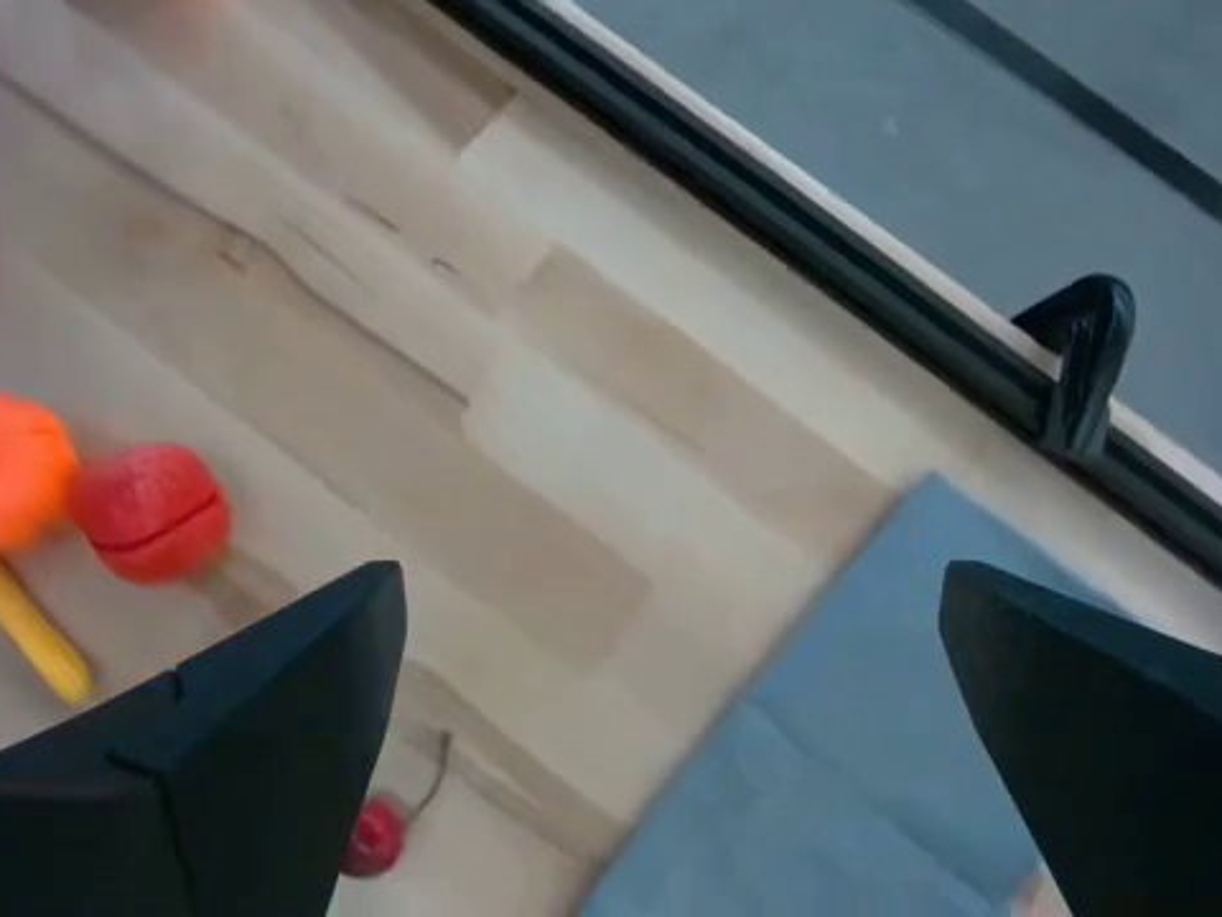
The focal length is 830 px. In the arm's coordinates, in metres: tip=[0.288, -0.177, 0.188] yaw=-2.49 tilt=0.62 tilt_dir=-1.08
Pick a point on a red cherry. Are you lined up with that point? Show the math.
Red cherry: at (372, 854)
Spot straight below the gripper: (590, 643)
Error right in the image: about -0.069 m
Error up in the image: about -0.067 m
Image right, in the arm's axes = (cos(yaw), sin(yaw)) = (cos(-2.49), sin(-2.49)) = (-0.795, -0.606)
Image up, in the arm's axes = (-sin(yaw), cos(yaw)) = (0.606, -0.795)
Move = error right * image right + error up * image up = -0.069 * (-0.795, -0.606) + (-0.067) * (0.606, -0.795) = (0.014, 0.095) m
New position = tip + move = (0.288, -0.177) + (0.014, 0.095) = (0.302, -0.082) m
Distance to move = sqrt(0.014^2 + 0.095^2) = 0.096 m
Lined up (within 0.02 m)? 0.096 >= 0.02, so no
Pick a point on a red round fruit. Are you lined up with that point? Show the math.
Red round fruit: at (151, 513)
Spot straight below the gripper: (590, 643)
Error right in the image: about -0.139 m
Error up in the image: about 0.036 m
Image right, in the arm's axes = (cos(yaw), sin(yaw)) = (cos(-2.49), sin(-2.49)) = (-0.795, -0.606)
Image up, in the arm's axes = (-sin(yaw), cos(yaw)) = (0.606, -0.795)
Move = error right * image right + error up * image up = -0.139 * (-0.795, -0.606) + 0.036 * (0.606, -0.795) = (0.132, 0.056) m
New position = tip + move = (0.288, -0.177) + (0.132, 0.056) = (0.420, -0.121) m
Distance to move = sqrt(0.132^2 + 0.056^2) = 0.143 m
Lined up (within 0.02 m)? 0.143 >= 0.02, so no
